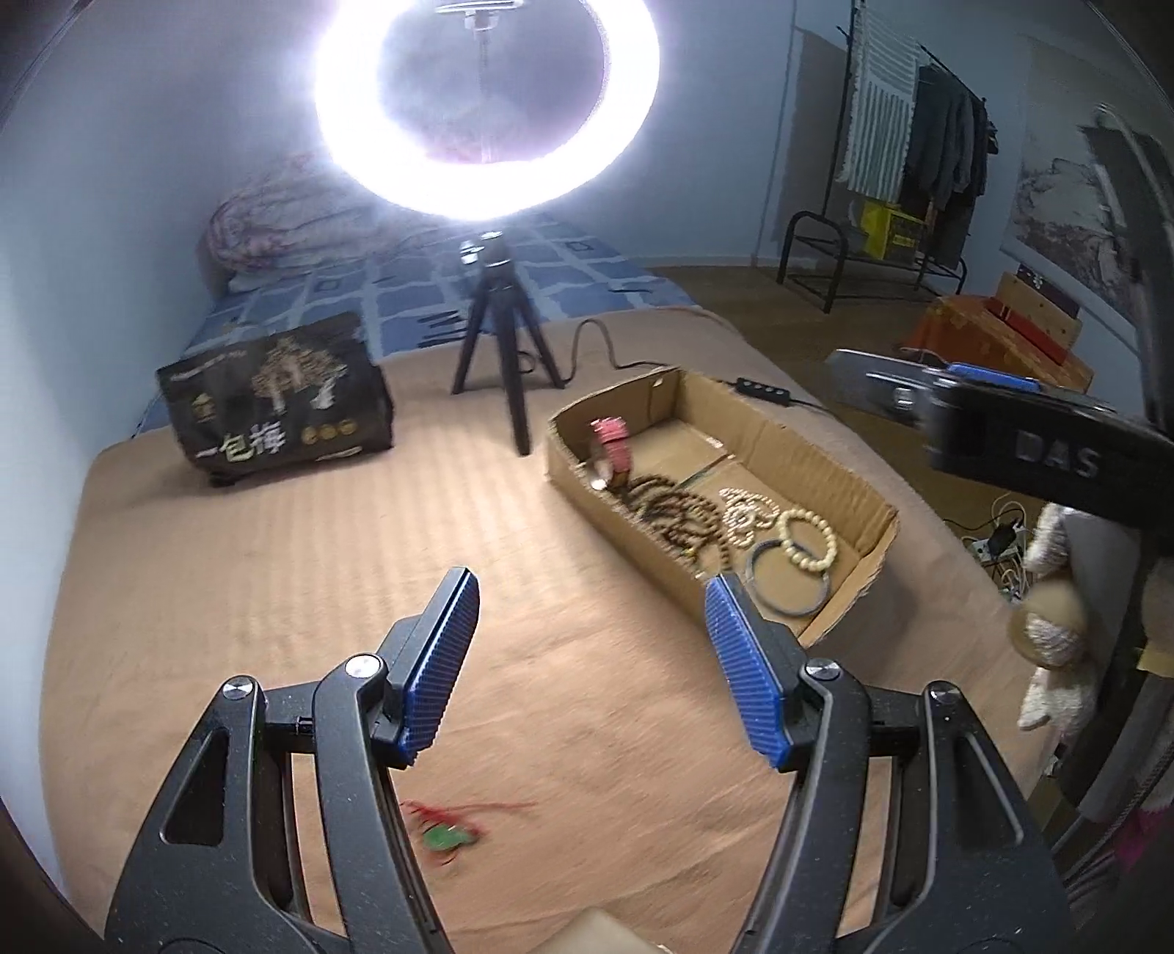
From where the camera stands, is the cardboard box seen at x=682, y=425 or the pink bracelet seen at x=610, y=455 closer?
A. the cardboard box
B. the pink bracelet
B
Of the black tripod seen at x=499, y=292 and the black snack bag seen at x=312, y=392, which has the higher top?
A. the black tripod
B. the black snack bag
A
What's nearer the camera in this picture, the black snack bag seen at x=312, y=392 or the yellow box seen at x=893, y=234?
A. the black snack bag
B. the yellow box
A
